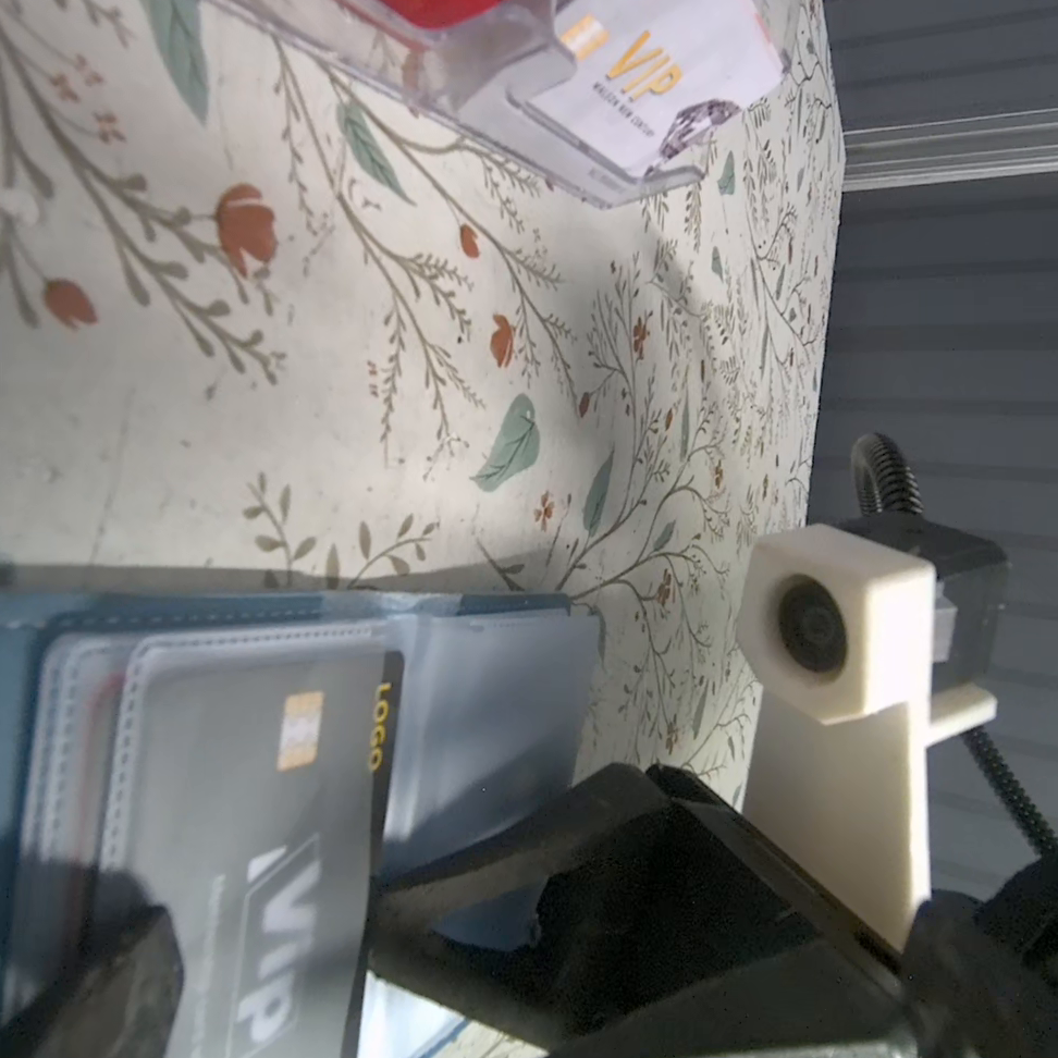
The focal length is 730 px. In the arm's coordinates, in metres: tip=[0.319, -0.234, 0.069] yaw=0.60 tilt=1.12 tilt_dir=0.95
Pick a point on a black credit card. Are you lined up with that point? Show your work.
Black credit card: pixel (270, 834)
Spot straight below the gripper: (273, 856)
Error right in the image ≈ -0.001 m
Error up in the image ≈ 0.004 m
Image right, in the arm's axes = (cos(yaw), sin(yaw)) = (cos(0.60), sin(0.60)) = (0.825, 0.565)
Image up, in the arm's axes = (-sin(yaw), cos(yaw)) = (-0.565, 0.825)
Move = error right * image right + error up * image up = -0.001 * (0.825, 0.565) + 0.004 * (-0.565, 0.825) = (-0.003, 0.003) m
Goal = tip + move = (0.319, -0.234) + (-0.003, 0.003) = (0.316, -0.231) m
Length of the move = sqrt((-0.003)^2 + 0.003^2) = 0.004 m
Lined up (within 0.02 m)? 0.004 < 0.02, so yes
